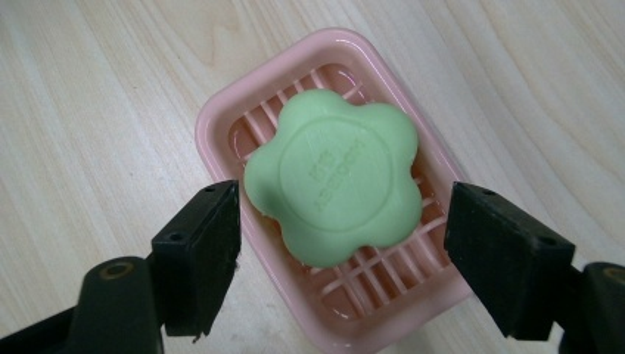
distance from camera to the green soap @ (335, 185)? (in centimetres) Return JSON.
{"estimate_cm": 10.9}

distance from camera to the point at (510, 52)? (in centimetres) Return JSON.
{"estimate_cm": 15.9}

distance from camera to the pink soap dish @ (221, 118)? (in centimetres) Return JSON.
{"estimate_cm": 13.6}

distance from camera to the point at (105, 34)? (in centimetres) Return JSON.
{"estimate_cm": 17.6}

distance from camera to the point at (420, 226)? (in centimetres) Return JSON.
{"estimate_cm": 14.2}

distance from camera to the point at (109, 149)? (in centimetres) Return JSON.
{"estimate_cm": 17.1}

